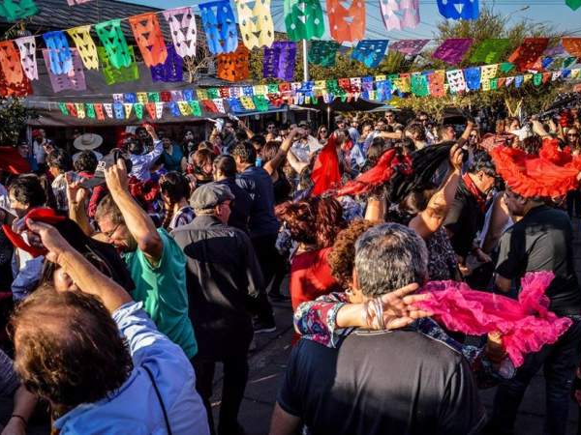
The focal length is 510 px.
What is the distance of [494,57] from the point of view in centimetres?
1303

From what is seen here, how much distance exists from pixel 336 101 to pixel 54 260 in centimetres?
2022

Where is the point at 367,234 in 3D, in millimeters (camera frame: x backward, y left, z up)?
(-1901, -287, -63)

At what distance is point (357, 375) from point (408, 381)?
6.7 inches

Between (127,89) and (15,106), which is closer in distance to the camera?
(15,106)

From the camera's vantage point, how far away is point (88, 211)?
4.69m

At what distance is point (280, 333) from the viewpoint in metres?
5.52

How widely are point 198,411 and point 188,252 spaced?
1817 mm

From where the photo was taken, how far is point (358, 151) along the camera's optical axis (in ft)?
31.5

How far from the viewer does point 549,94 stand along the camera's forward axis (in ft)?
101

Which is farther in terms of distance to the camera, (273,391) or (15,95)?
(15,95)

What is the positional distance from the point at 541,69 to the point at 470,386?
21083 mm

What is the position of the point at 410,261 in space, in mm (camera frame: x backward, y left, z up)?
(-1775, -417, -154)

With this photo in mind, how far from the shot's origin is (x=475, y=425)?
5.58ft

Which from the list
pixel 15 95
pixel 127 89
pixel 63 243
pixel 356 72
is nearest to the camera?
pixel 63 243

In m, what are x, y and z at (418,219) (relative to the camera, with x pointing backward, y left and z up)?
(-3.15, -0.79, -0.01)

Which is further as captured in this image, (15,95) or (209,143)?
(15,95)

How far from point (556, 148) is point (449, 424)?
204cm

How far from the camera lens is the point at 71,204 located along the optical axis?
3.69 metres

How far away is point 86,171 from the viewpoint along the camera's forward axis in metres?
5.27

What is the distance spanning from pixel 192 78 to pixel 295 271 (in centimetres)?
1853

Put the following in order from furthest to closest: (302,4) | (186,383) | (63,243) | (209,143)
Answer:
(209,143) → (302,4) → (63,243) → (186,383)

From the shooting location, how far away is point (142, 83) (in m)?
17.3
